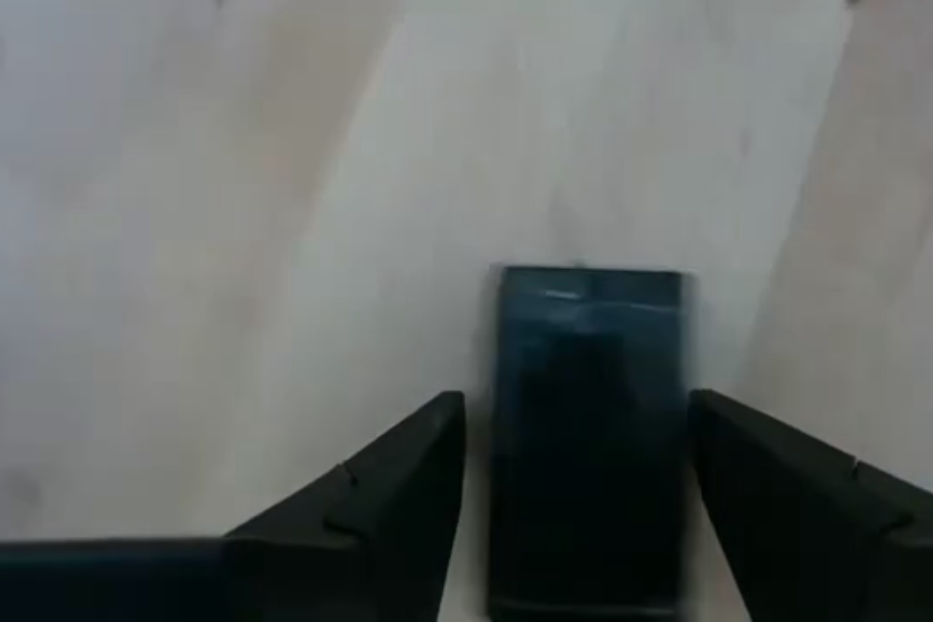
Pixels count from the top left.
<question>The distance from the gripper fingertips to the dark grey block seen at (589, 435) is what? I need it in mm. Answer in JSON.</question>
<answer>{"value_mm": 12}</answer>
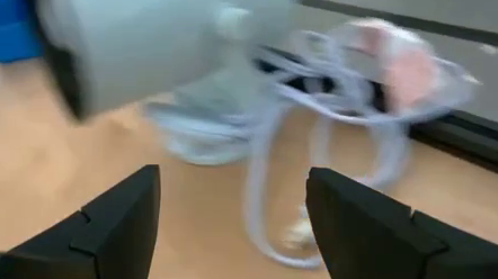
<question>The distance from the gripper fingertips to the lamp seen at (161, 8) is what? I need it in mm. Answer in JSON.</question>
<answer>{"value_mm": 104}</answer>
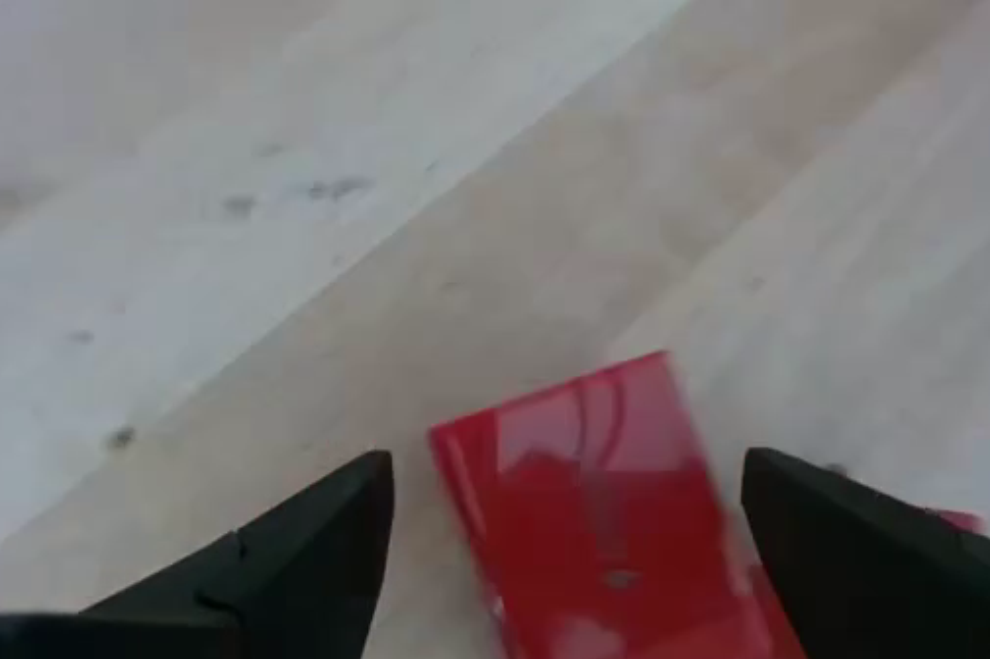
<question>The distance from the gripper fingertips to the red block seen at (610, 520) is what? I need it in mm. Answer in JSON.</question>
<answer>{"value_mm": 11}</answer>
